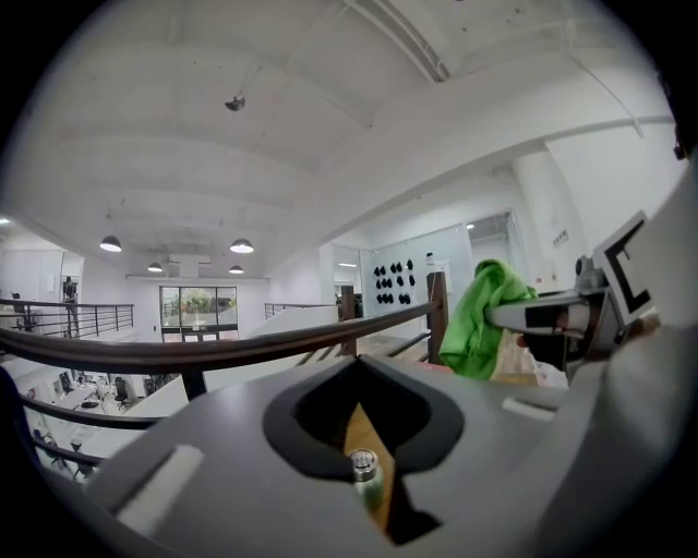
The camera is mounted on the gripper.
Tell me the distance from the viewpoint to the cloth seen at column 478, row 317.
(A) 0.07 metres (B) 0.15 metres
B
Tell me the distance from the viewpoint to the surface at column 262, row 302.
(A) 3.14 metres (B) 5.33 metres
B
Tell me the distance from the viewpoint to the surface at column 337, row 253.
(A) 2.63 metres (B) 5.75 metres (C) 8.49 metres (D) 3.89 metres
D
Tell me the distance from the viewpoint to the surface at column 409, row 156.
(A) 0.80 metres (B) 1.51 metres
B
